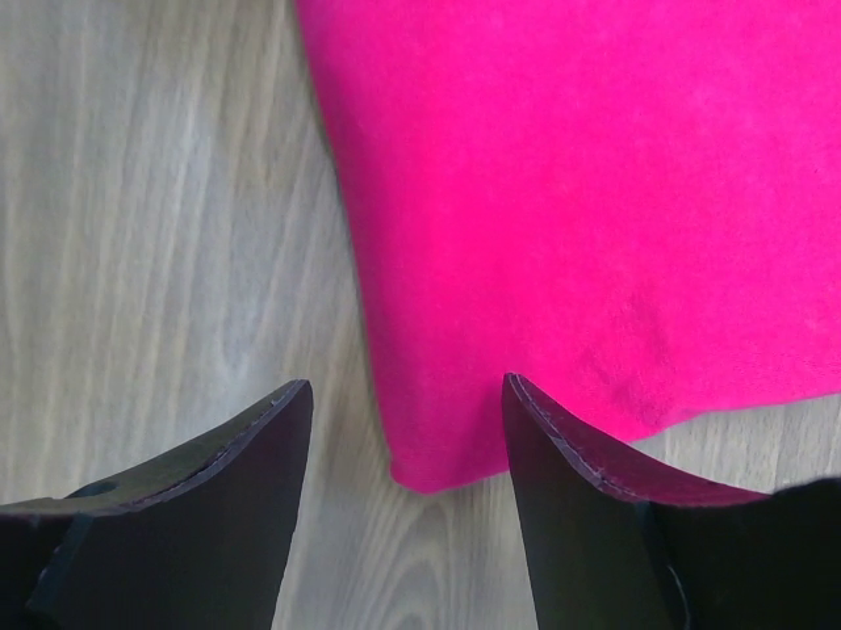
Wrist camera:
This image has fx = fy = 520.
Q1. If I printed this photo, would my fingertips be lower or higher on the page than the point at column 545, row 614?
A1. Higher.

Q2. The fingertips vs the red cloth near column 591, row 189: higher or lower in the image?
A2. Lower.

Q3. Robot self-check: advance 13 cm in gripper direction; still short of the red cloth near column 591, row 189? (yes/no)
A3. No.

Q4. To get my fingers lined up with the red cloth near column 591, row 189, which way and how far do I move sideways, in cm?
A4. 6.0 cm right.

